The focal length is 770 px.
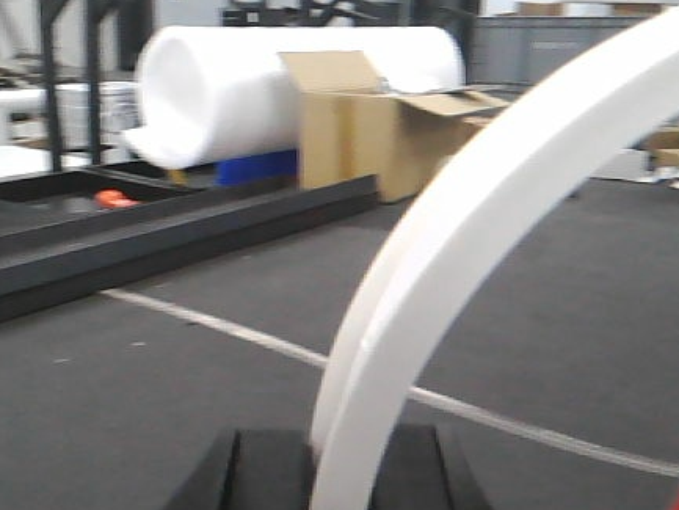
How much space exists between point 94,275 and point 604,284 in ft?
2.64

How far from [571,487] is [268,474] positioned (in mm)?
679

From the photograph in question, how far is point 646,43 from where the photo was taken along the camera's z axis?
95 mm

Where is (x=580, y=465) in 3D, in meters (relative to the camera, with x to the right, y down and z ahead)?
(0.232, 0.203, 0.755)

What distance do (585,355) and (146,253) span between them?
2.274 ft

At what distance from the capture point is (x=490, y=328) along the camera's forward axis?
107.4cm

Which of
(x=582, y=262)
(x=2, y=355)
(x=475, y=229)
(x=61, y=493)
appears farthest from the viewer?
(x=582, y=262)

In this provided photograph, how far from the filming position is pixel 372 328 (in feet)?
0.32

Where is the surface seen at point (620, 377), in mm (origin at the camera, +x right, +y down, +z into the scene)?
(337, 147, 945)

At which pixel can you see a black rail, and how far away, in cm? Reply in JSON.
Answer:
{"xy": [105, 251], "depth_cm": 119.3}

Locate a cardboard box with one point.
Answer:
(378, 127)

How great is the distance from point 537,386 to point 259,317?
0.41 metres

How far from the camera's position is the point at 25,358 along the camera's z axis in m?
0.97

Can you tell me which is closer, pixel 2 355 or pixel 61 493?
pixel 61 493

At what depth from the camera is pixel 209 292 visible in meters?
1.21

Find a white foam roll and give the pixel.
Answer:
(262, 80)

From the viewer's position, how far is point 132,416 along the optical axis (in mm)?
830

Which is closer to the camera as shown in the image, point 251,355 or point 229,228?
point 251,355

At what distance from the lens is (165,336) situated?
1.04 metres

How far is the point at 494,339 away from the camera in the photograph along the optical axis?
3.409 ft
